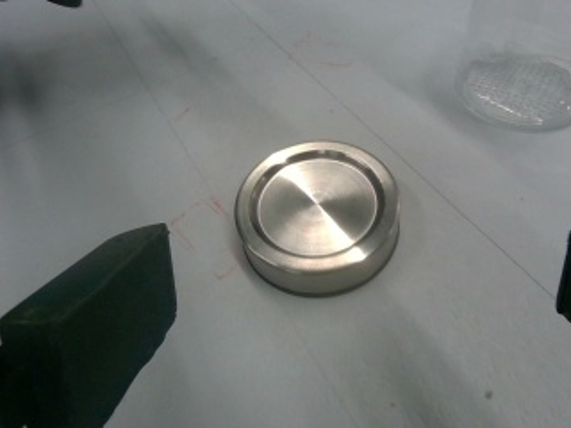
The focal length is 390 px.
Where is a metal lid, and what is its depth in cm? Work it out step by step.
Position in the image: (318, 195)
Edge pixels: (236, 217), (397, 217)
Size in the image = 397 - 236 = 161 px
Actual size ≈ 6.8 cm
Depth = focal length × actual size / size in the image = 390 × 6.8 / 161 = 16.5 cm
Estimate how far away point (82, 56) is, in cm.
27.9
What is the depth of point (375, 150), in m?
0.208
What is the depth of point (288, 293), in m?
0.164
